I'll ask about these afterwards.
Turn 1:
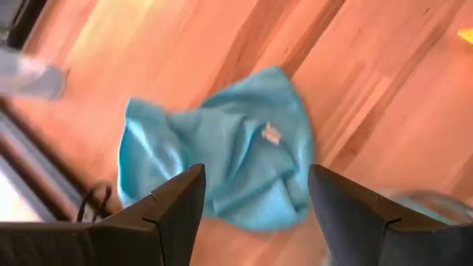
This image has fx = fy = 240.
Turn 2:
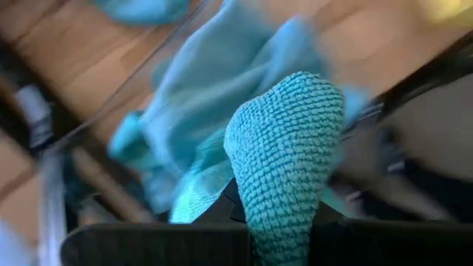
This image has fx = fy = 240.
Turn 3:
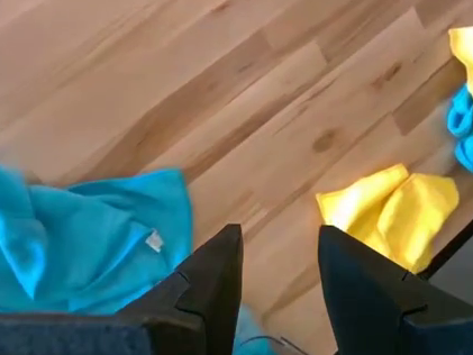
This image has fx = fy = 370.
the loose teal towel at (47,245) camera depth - 344 mm
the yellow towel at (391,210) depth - 441 mm
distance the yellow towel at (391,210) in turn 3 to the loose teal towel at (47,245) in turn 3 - 381 mm
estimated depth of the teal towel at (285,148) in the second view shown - 66 mm
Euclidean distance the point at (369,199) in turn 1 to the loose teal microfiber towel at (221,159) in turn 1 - 204 mm
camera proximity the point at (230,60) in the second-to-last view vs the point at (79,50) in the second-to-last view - The point at (230,60) in the second-to-last view
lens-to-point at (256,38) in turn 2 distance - 199 mm
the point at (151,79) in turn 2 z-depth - 289 mm
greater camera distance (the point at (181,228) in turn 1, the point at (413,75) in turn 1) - The point at (413,75) in turn 1
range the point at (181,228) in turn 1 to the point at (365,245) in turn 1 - 54 mm
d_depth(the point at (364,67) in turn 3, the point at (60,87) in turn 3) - 88 mm
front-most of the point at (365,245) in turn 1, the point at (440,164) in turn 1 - The point at (365,245) in turn 1
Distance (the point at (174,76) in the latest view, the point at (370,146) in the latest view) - 258 mm
